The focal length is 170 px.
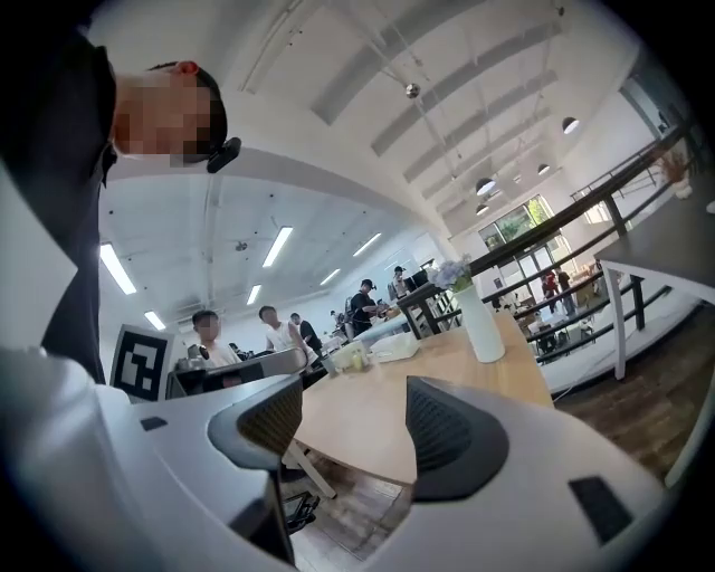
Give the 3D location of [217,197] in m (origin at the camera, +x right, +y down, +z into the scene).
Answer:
(-2.033, -1.406, 1.891)

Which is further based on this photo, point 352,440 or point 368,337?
point 368,337

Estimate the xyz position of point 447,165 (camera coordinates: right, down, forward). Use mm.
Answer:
(2734, -3736, 3941)

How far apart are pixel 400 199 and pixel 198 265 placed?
13.898ft

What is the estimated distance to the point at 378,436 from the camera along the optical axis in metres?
0.364

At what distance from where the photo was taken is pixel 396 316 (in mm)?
2464

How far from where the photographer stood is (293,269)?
6.077m

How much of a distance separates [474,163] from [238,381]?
6.561 meters

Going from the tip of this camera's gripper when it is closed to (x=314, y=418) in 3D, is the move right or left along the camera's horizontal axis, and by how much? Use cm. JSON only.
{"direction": "left", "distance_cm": 16.0}

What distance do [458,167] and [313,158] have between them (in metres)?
5.416

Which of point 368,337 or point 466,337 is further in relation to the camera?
point 368,337

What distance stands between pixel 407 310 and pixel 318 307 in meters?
6.001

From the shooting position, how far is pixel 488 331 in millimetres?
413

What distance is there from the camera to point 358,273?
6.750 metres

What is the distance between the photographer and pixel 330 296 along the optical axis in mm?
7354

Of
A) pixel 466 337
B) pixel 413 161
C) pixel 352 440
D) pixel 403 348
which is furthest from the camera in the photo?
pixel 413 161

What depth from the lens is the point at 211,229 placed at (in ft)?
7.515

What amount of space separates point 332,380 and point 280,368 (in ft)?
3.113

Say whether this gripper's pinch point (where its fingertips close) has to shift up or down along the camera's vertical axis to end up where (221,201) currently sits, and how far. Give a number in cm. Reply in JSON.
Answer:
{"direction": "up", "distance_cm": 143.8}

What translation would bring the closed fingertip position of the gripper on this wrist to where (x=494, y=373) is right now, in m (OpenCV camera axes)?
(0.385, 0.168, 0.248)

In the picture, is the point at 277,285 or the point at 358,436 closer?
the point at 358,436

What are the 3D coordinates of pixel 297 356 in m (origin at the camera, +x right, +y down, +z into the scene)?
(-0.070, 0.079, 0.193)

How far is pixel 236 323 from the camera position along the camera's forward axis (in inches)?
191.50

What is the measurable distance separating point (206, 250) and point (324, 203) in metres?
2.775

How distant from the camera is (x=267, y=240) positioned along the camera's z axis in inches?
142.11

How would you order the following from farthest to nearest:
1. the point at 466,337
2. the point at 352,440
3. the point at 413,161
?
the point at 413,161
the point at 466,337
the point at 352,440

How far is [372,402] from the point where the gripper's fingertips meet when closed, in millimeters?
568
